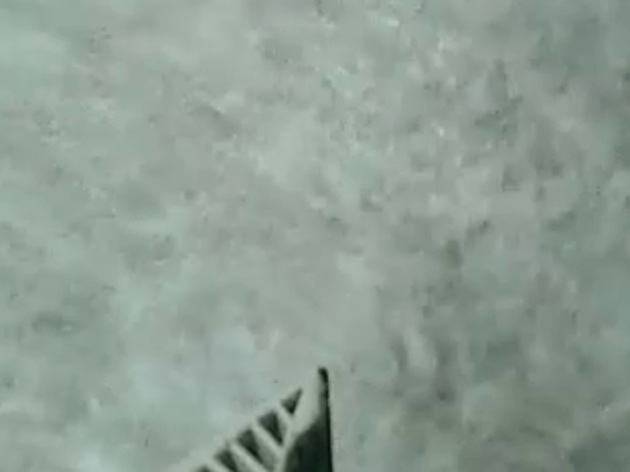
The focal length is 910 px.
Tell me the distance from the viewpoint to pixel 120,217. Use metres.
about 0.176 metres

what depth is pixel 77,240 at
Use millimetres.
about 175 millimetres

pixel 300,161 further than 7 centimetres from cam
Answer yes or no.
yes

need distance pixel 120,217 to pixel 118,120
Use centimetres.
about 1.9 centimetres

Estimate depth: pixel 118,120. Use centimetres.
about 18.0 centimetres

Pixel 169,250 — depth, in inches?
about 6.8 inches

